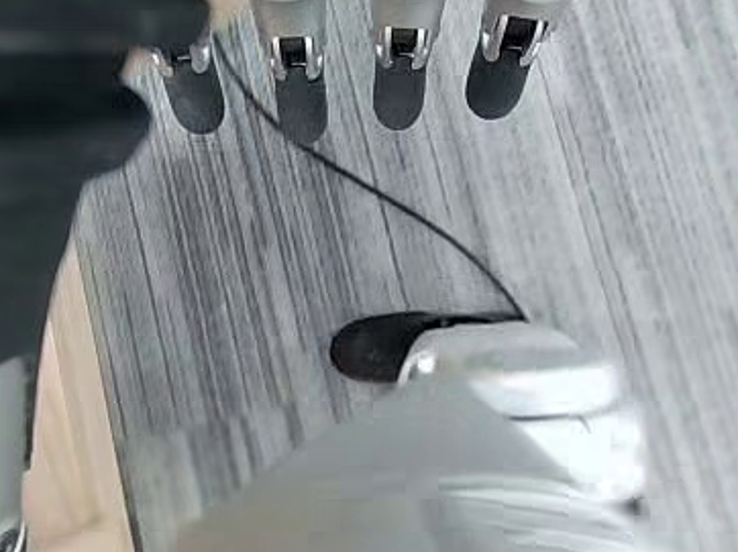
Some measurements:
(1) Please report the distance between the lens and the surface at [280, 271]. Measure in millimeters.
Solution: Estimated at 664 mm.
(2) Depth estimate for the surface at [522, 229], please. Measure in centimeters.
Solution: Depth: 64.5 cm.
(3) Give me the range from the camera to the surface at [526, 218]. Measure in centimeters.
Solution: Its depth is about 64.5 cm.
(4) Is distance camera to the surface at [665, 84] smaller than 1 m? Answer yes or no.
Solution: yes
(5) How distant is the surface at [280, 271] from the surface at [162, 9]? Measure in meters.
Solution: Around 0.620 m.
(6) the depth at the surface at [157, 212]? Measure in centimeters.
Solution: It's roughly 68.1 cm from the lens.
